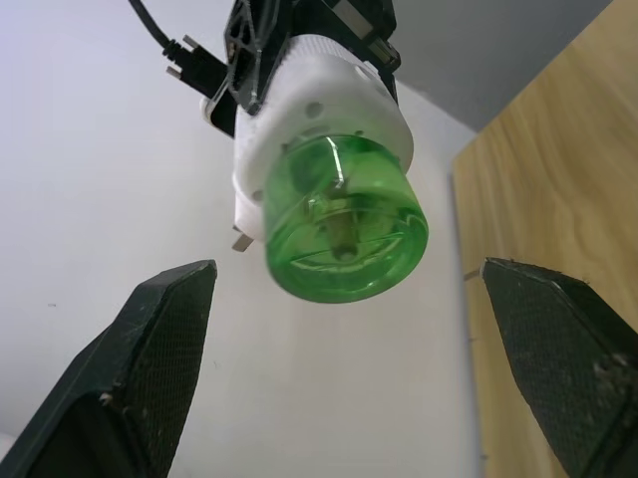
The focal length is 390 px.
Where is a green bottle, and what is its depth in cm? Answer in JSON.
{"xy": [346, 224], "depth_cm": 10.4}
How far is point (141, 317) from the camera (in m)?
0.068
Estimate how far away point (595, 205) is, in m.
0.296
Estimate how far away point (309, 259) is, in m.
0.109
